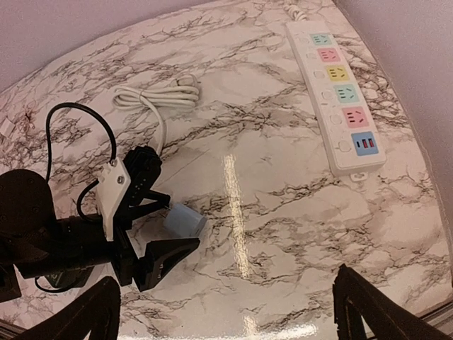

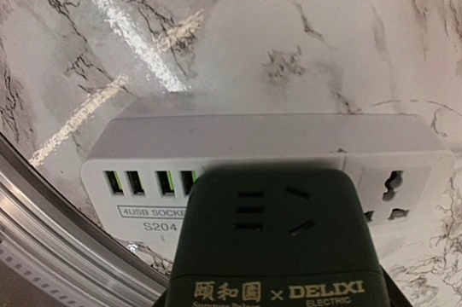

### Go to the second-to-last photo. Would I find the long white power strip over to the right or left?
right

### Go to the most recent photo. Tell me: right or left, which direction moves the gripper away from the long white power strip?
right

